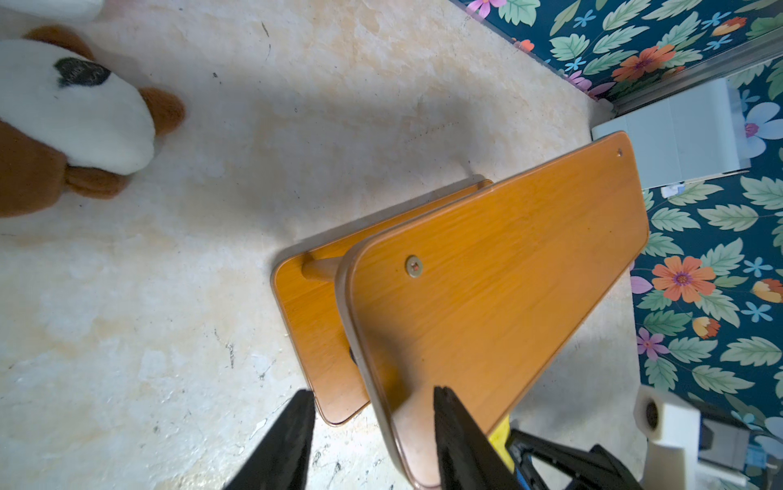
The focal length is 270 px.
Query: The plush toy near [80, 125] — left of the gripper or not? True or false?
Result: true
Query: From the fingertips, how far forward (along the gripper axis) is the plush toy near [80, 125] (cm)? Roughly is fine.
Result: Around 9 cm to go.
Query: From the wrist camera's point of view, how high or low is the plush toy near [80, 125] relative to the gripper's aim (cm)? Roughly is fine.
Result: Offset is 8 cm up.
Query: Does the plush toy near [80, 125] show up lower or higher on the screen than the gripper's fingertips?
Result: The plush toy near [80, 125] is higher in the picture.
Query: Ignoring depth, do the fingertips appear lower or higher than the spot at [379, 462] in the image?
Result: The fingertips are higher in the image.
